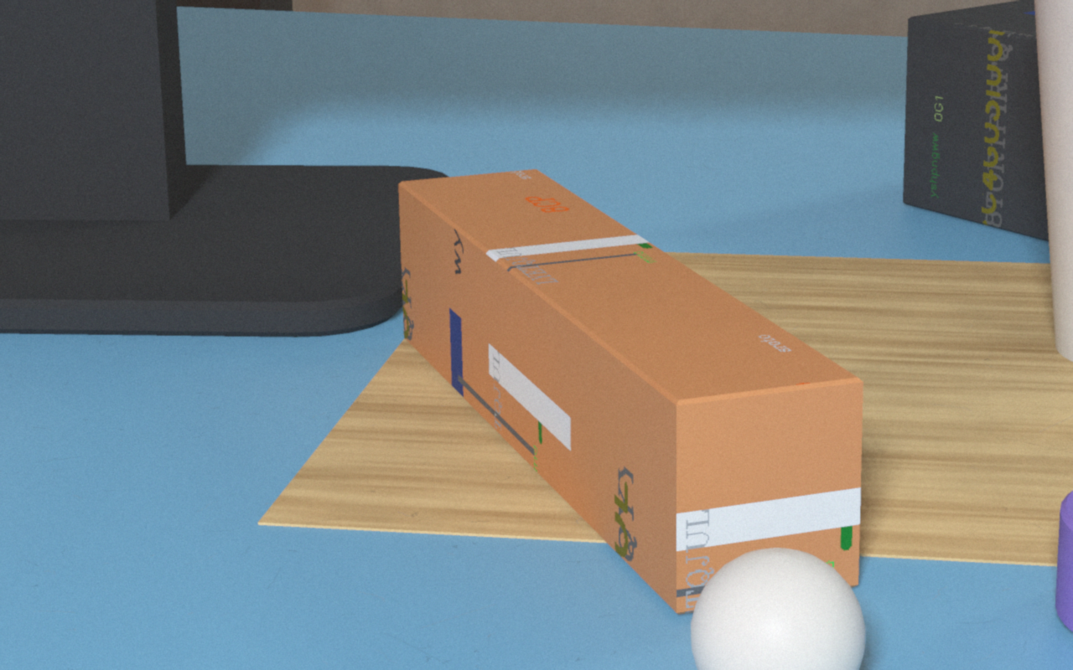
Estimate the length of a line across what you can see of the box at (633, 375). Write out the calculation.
Actual span ~ 5.8 cm
Endpoints: (557, 493), (699, 275)
Apparent span = sqrt((699 - 557)**2 + (493 - 275)**2) = 260 px
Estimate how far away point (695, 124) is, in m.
0.904
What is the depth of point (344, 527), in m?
0.508
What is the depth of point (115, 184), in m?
0.730
